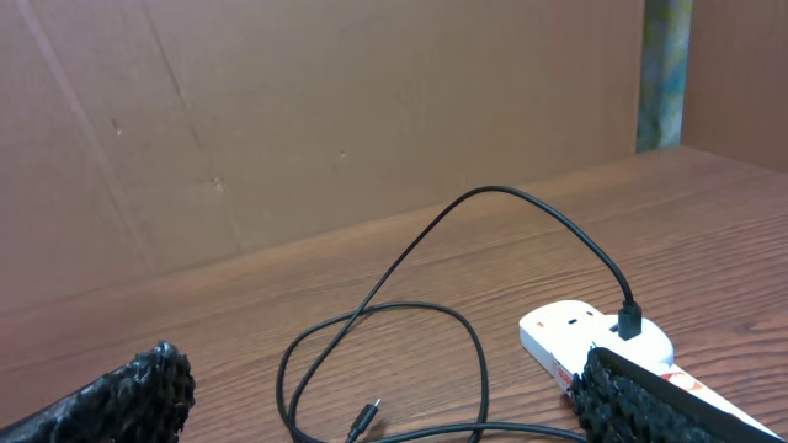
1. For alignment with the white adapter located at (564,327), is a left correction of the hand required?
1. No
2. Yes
1
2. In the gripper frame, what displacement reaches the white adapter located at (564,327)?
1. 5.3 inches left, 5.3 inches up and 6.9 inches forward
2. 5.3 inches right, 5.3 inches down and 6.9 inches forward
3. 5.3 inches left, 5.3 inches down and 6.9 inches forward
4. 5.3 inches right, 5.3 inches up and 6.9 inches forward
2
